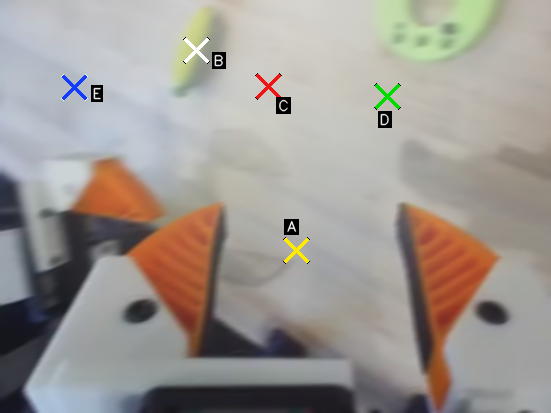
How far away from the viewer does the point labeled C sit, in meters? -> 0.420 m, roughly.
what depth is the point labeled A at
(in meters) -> 0.455 m.
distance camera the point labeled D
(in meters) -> The point labeled D sits about 0.356 m away.
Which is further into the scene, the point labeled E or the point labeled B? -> That's the point labeled E.
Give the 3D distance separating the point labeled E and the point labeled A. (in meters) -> Roughly 0.388 m in a straight line.
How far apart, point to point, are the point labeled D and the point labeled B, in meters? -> 0.197 m or so.
